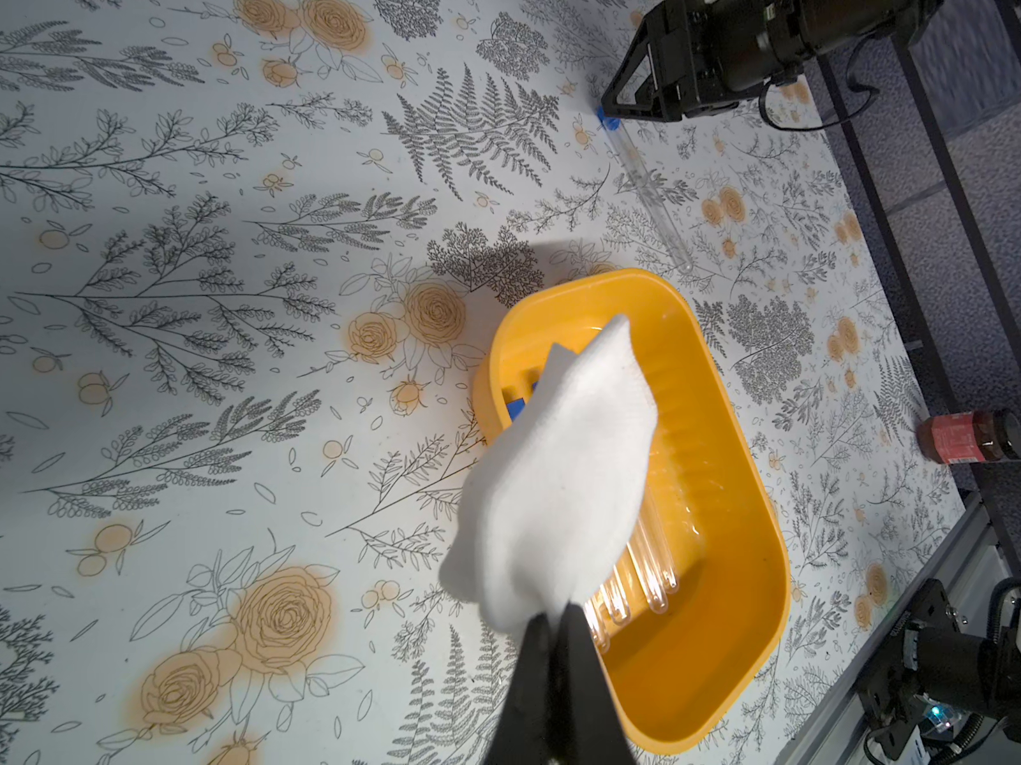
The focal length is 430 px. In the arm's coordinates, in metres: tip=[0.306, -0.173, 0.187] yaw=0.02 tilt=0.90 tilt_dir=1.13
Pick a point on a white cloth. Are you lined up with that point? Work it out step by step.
White cloth: pixel (533, 572)
Going straight down, the gripper lands at: (401, 568)
Gap right in the picture ≈ -0.008 m (measured in the arm's xy plane; from this camera angle, the point appears right of the landing spot)
Gap up in the picture ≈ 0.010 m
Picture right, in the arm's axes = (cos(yaw), sin(yaw)) = (cos(0.02), sin(0.02)) = (1.000, 0.020)
Picture up, in the arm's axes = (-sin(yaw), cos(yaw)) = (-0.020, 1.000)
Move = gap right × picture right + gap up × picture up = -0.008 × (1.000, 0.020) + 0.010 × (-0.020, 1.000) = (-0.008, 0.010) m
Target = tip + move = (0.306, -0.173) + (-0.008, 0.010) = (0.298, -0.163) m
Length of the move = √((-0.008)² + 0.010²) = 0.013 m
Lined up (within 0.02 m)? 0.013 < 0.02, so yes
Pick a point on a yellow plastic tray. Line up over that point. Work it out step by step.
Yellow plastic tray: pixel (682, 660)
Going straight down, the gripper lands at: (401, 568)
Gap right in the picture ≈ 0.176 m
Gap up in the picture ≈ -0.059 m
Picture right, in the arm's axes = (cos(yaw), sin(yaw)) = (cos(0.02), sin(0.02)) = (1.000, 0.020)
Picture up, in the arm's axes = (-sin(yaw), cos(yaw)) = (-0.020, 1.000)
Move = gap right × picture right + gap up × picture up = 0.176 × (1.000, 0.020) + (-0.059) × (-0.020, 1.000) = (0.177, -0.055) m
Target = tip + move = (0.306, -0.173) + (0.177, -0.055) = (0.483, -0.228) m
Length of the move = √(0.177² + (-0.055)²) = 0.185 m
Lined up already (within 0.02 m)? 0.185 ≥ 0.02, so no
